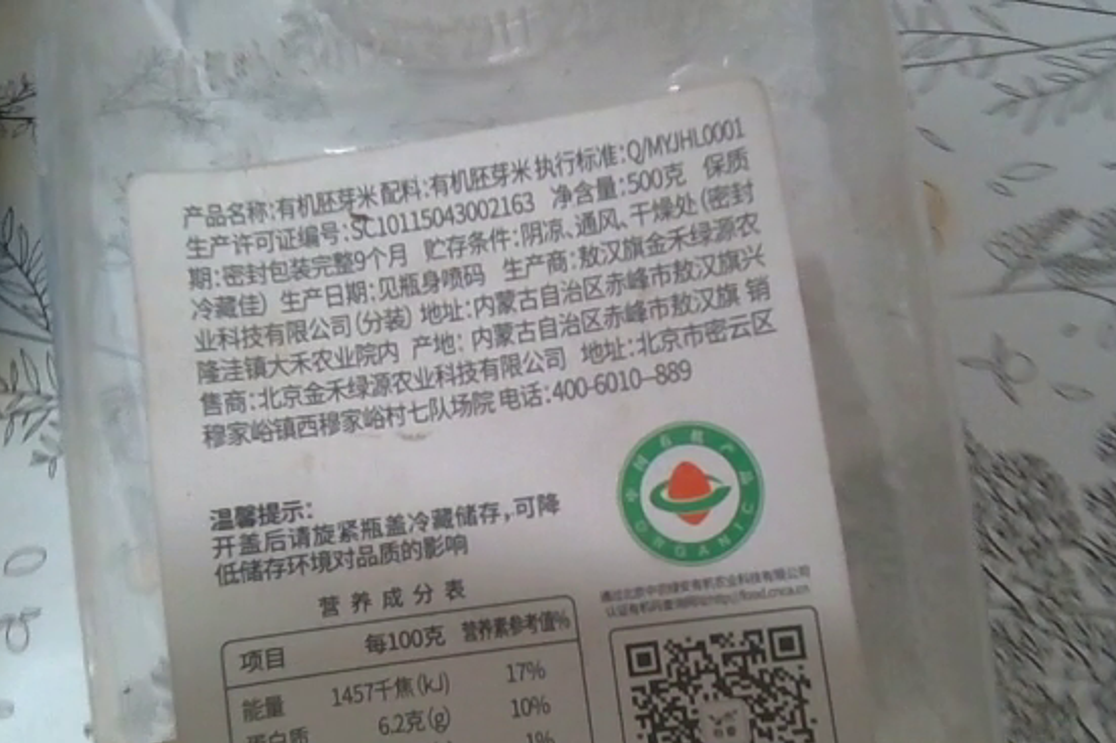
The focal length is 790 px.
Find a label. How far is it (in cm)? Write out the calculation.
Location: (521, 679)
Endpoints: (170, 628), (838, 524)
Size in pixels = √((838 - 170)² + (628 - 524)²) = 676 px
True size ≈ 5.9 cm
Distance from the camera = focal length × true size / size in pixels = 790 × 5.9 / 676 = 6.9 cm
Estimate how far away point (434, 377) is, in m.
0.072
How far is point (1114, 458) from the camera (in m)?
0.141
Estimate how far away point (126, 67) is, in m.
0.166
